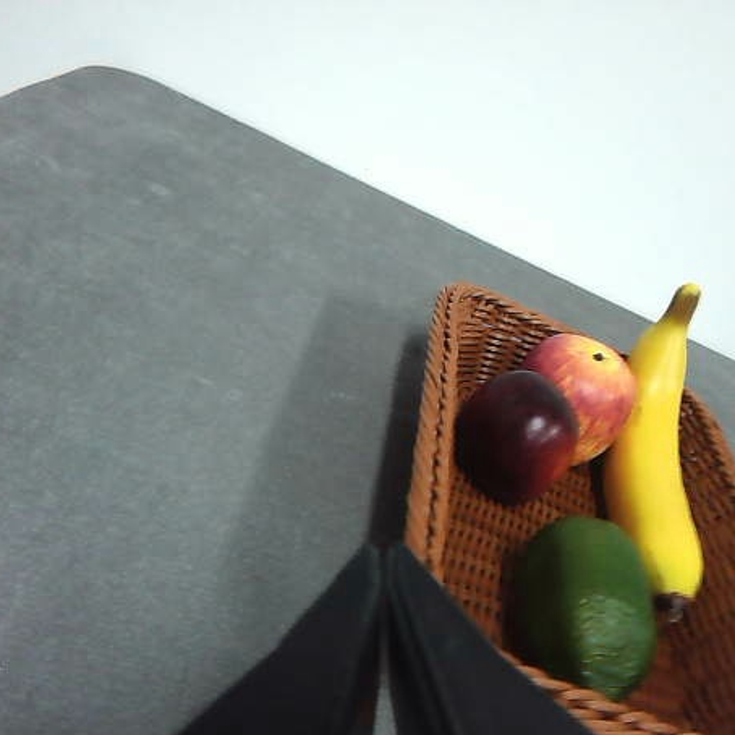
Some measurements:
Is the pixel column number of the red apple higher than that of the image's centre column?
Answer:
yes
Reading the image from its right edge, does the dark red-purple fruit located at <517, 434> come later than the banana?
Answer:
yes
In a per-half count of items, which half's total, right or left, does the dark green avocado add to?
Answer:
right
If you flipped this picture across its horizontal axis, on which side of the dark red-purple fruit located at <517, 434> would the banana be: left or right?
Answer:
right
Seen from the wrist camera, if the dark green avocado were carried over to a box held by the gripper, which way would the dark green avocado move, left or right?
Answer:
left
